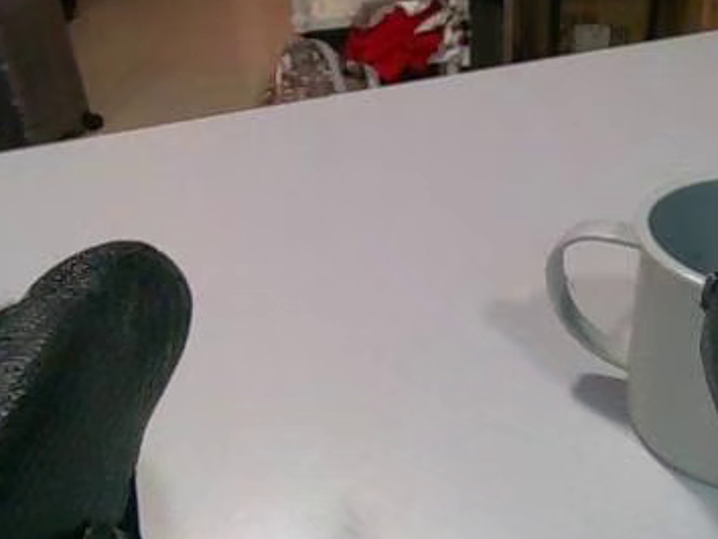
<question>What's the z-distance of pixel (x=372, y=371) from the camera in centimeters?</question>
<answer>About 32.5 cm.</answer>
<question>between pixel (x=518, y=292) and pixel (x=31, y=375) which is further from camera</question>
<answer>Pixel (x=518, y=292).</answer>
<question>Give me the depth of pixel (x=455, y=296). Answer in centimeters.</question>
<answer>About 36.0 cm.</answer>
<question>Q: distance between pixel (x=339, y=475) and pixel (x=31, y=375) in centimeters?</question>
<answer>About 22.6 cm.</answer>
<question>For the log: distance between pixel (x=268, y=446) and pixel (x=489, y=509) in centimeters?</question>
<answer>About 8.0 cm.</answer>
